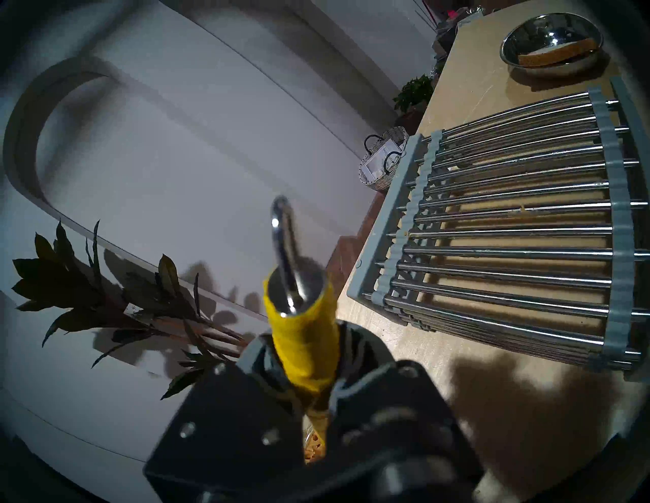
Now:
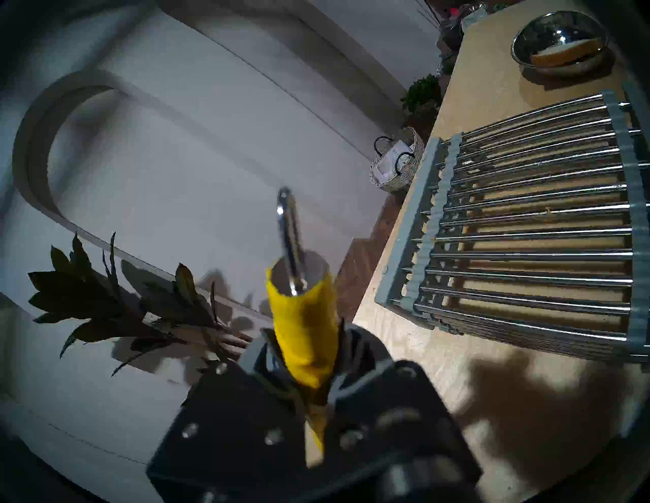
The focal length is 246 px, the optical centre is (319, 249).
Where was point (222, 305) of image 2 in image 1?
[205, 298]
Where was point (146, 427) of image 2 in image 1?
[126, 420]
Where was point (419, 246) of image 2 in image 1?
[393, 241]
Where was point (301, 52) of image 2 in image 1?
[295, 46]
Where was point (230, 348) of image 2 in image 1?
[213, 342]
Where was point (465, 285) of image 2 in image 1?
[440, 281]
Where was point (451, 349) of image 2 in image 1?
[423, 346]
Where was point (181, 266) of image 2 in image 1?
[165, 257]
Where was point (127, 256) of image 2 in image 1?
[110, 246]
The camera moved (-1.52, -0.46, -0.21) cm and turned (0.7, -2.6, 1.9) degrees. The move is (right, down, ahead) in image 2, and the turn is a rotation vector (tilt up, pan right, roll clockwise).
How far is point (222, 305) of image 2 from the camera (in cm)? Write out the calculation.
Match in image 1: (205, 298)
Lens distortion: small
Without the rotation = (205, 298) rotated by (-0.7, 2.6, -1.9) degrees = (220, 304)
Parallax in x = 220 - 222 = -2 px, too small to triangulate
Depth by eye ≈ 133.7 cm
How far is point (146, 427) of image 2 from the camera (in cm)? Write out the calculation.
Match in image 1: (126, 420)
Lens distortion: too large to triangulate
Depth by eye ≈ 127.2 cm
